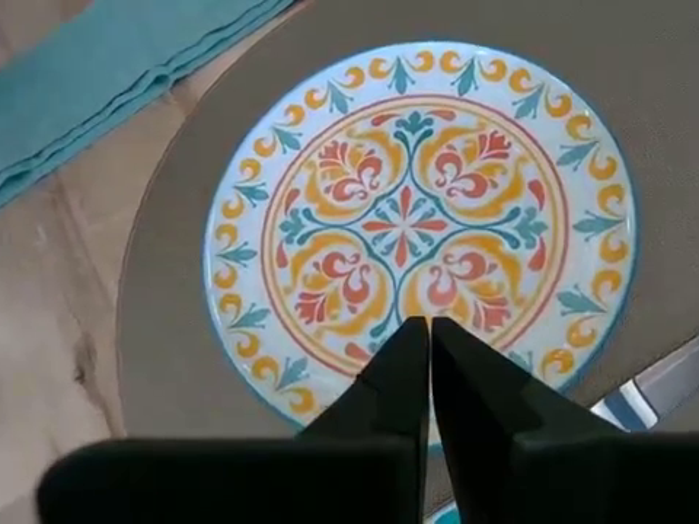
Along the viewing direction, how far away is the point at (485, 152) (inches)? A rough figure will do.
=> 9 inches.
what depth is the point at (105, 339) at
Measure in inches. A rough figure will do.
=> 11 inches.
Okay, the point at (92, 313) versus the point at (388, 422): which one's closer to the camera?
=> The point at (388, 422).
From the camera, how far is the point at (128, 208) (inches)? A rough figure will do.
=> 12 inches.
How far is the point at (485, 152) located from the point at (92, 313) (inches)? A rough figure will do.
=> 9 inches.
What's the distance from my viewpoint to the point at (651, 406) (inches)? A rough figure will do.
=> 7 inches.
